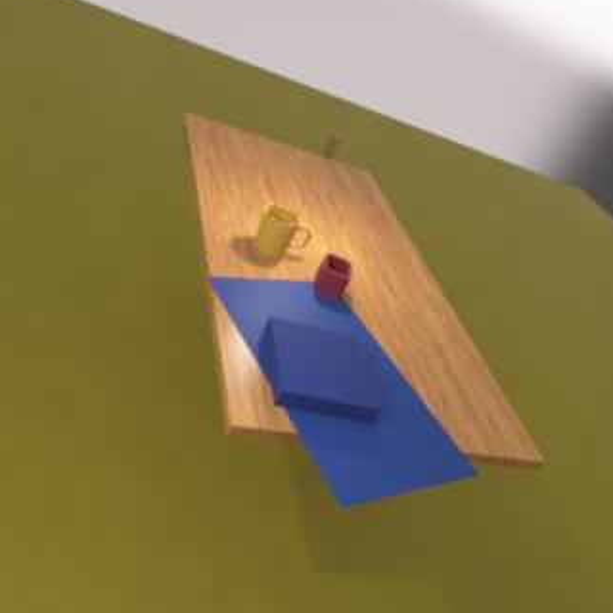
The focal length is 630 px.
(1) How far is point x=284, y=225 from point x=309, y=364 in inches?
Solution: 16.4 in.
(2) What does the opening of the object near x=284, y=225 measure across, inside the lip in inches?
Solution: 3.4 in.
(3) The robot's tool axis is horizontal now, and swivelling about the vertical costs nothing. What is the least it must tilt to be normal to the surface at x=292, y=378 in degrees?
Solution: 90 deg.
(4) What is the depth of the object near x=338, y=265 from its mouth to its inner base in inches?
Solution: 2.1 in.
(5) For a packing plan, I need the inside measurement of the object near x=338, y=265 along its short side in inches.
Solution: 2.2 in.
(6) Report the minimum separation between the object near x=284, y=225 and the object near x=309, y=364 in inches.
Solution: 11.5 in.
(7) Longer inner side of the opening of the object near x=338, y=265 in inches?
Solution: 3.0 in.
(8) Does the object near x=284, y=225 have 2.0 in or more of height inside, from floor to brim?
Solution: Yep.
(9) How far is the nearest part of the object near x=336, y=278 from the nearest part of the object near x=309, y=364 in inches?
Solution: 7.1 in.
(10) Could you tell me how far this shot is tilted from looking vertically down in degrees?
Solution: 59 deg.
